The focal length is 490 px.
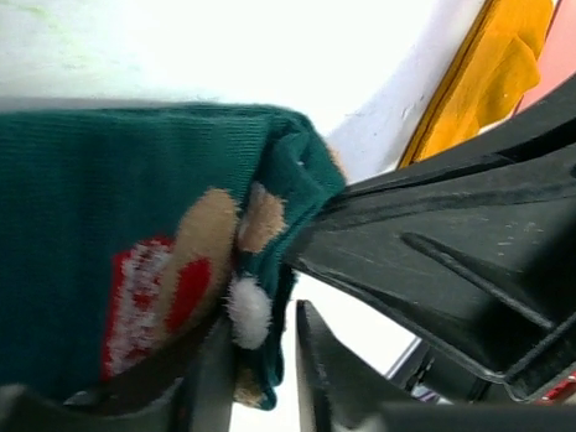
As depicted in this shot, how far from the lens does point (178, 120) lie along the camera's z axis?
9.8 centimetres

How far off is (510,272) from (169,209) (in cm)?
9.5

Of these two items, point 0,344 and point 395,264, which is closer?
point 0,344

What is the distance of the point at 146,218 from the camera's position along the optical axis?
0.100m

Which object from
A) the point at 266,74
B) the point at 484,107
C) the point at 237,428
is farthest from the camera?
the point at 484,107

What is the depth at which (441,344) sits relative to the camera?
14.2 centimetres

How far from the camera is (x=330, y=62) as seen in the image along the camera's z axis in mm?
144

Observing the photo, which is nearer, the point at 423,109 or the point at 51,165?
the point at 51,165

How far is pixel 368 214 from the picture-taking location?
0.413ft

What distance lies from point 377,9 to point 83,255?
11.5 centimetres

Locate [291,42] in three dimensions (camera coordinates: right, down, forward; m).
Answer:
(0.001, -0.044, 0.126)

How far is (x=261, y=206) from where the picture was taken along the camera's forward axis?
12.4 centimetres

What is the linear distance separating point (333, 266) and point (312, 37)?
62 mm

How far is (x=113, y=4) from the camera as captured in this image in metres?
0.083

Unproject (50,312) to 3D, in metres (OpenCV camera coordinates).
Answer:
(-0.045, 0.018, 0.090)

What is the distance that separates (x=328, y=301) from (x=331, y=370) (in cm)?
14.6

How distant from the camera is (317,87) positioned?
0.145m

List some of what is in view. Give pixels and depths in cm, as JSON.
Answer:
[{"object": "dark teal sock", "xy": [27, 261], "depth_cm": 8.3}, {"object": "mustard sock", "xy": [503, 62], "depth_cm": 26.1}]
